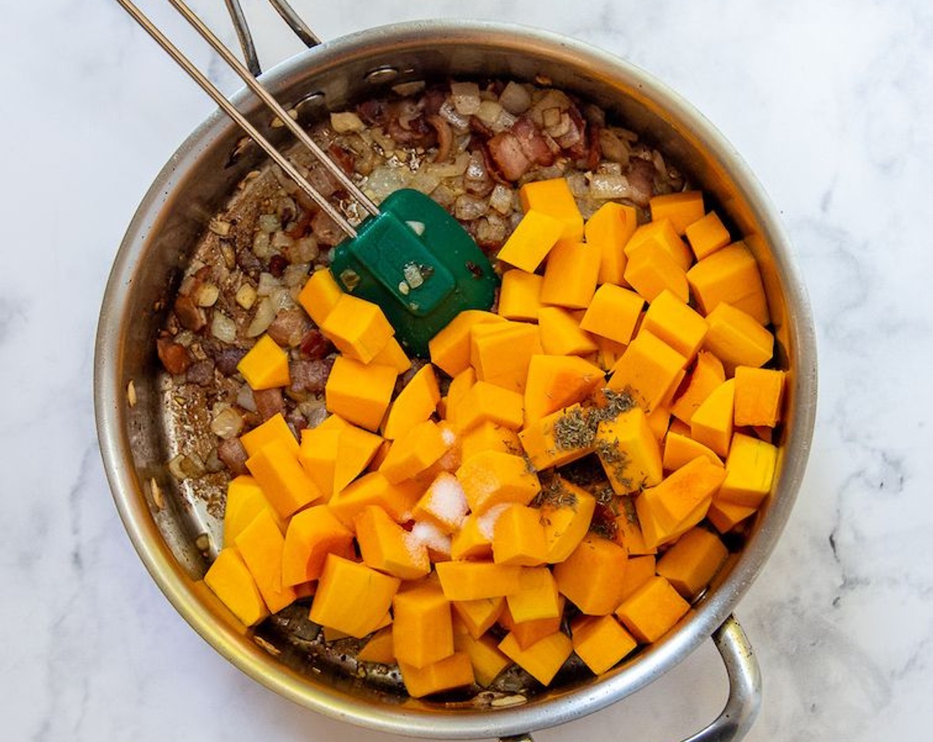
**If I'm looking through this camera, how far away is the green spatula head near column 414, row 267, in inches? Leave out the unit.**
23.1

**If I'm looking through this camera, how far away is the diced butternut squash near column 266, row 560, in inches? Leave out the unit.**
22.9

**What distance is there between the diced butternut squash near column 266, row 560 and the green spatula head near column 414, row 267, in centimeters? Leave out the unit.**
12.6

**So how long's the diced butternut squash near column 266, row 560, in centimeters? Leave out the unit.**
3.7

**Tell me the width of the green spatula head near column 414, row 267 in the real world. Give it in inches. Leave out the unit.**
2.3

